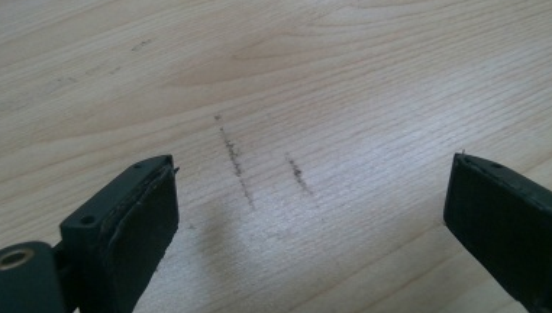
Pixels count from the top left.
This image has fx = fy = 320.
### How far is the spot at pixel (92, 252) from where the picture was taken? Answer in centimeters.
Roughly 6.0 cm from the viewpoint.

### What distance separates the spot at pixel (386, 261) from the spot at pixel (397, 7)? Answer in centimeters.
About 11.8 cm, straight-line.

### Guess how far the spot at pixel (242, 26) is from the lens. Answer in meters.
Its depth is about 0.153 m.

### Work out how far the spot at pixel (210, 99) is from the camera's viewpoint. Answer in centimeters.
I'd say 13.9 cm.

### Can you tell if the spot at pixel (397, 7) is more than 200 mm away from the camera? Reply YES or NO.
NO

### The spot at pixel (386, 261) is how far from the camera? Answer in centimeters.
Around 11.0 cm.

